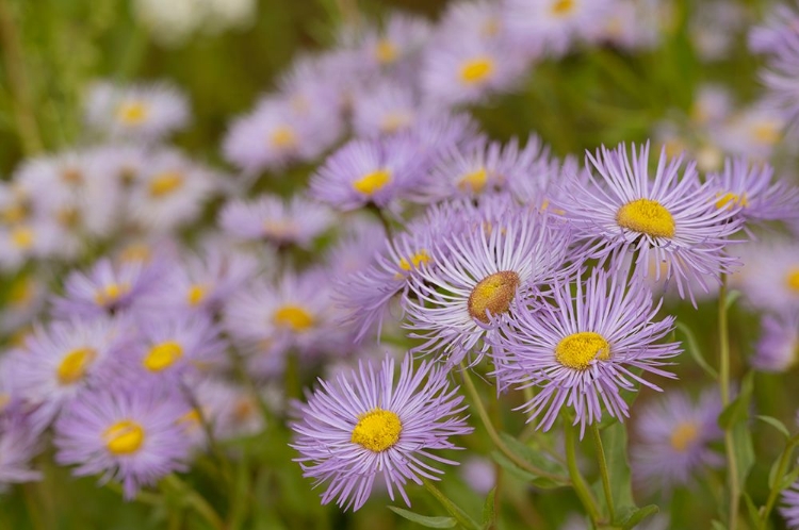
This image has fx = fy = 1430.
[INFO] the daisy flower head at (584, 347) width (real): 1.6 inches
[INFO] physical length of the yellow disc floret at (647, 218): 0.5 inches
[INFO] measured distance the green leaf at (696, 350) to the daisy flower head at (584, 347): 2.7 inches
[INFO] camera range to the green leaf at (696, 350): 15.2 inches
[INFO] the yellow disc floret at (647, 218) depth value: 13.6 inches
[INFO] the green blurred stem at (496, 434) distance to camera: 14.1 inches
